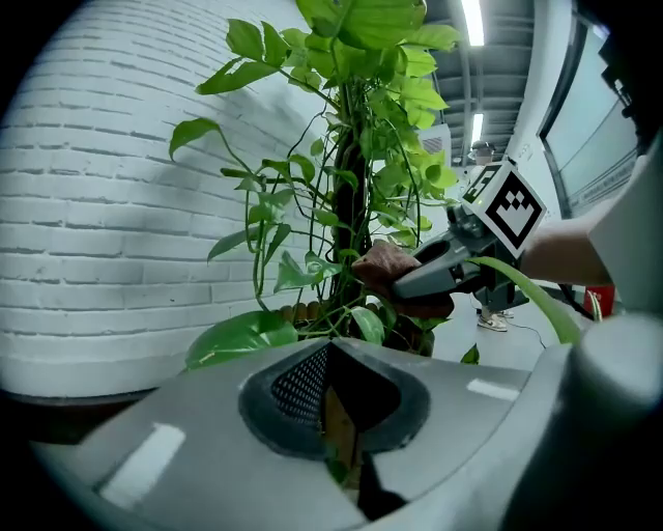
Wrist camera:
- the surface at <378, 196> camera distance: 31.7cm
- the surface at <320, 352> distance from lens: 9.4cm
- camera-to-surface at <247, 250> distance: 48.4cm
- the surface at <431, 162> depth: 31.3cm
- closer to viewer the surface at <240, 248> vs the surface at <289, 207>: The surface at <240, 248>
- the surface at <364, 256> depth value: 18.5cm
